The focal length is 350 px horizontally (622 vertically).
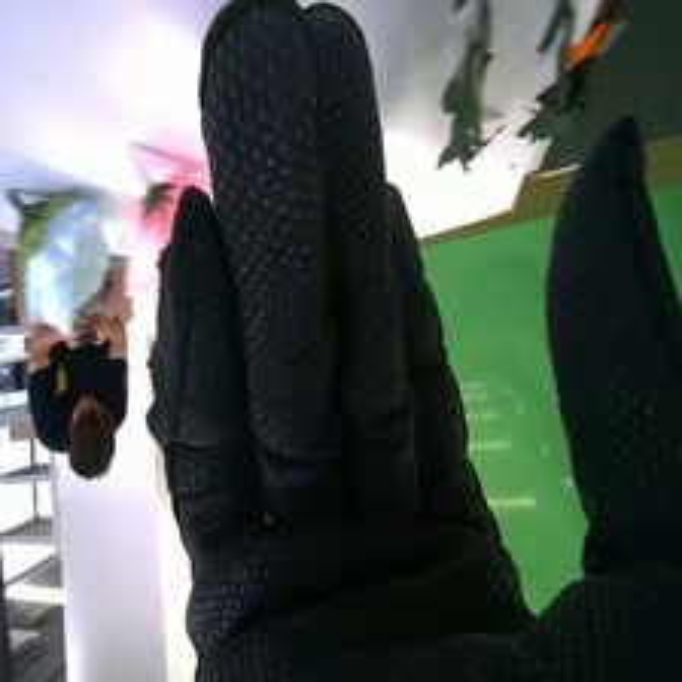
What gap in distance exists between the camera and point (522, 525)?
1.121 m

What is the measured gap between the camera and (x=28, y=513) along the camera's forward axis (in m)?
3.954

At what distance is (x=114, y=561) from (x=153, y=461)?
638 mm

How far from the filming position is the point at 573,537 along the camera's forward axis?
1.077 meters

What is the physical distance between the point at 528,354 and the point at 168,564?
2918 mm

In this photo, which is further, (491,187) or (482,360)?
(482,360)

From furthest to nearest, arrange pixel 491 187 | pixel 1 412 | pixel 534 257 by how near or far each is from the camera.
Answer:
pixel 1 412 → pixel 534 257 → pixel 491 187

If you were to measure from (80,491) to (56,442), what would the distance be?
4.372 feet

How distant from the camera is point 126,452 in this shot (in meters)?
2.866

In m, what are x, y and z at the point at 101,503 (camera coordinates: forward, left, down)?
(2.919, 2.075, 0.795)

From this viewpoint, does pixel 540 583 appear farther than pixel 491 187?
Yes

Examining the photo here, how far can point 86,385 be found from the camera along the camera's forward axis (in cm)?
200.7

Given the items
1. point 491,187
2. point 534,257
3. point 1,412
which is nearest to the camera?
point 491,187

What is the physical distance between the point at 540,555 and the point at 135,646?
3.158 meters

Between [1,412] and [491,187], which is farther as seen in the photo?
[1,412]

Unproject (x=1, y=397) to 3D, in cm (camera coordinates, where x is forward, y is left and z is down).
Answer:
(383.3, 384.3, 36.8)

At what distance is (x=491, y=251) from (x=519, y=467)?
40.9cm

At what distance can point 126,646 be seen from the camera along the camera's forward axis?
113.70 inches

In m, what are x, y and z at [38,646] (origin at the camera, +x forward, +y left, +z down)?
(3.378, 3.023, 1.711)

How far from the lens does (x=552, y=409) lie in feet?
3.575

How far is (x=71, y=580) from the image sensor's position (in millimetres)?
3005

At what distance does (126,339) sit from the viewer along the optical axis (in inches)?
85.66

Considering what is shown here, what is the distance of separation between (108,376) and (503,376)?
85.77 inches
